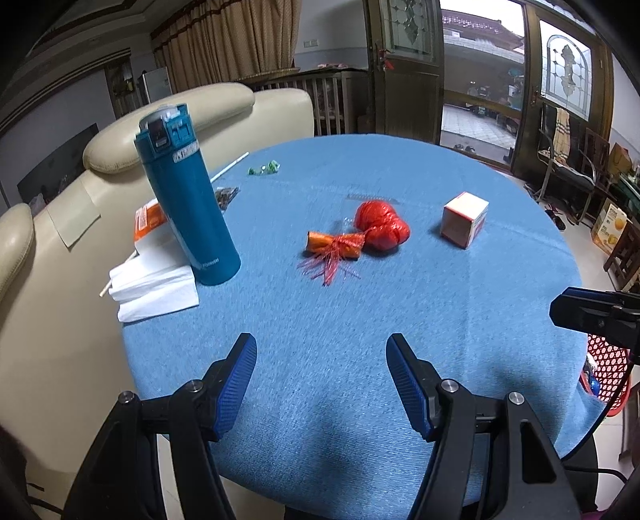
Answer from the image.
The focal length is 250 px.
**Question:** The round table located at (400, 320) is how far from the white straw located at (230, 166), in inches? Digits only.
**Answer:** 23.2

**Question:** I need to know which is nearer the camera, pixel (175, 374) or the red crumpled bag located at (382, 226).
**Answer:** pixel (175, 374)

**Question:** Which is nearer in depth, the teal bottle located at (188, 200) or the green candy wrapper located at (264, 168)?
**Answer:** teal bottle

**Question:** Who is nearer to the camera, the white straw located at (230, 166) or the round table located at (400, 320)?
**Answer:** round table

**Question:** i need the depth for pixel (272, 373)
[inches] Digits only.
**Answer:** 8.3

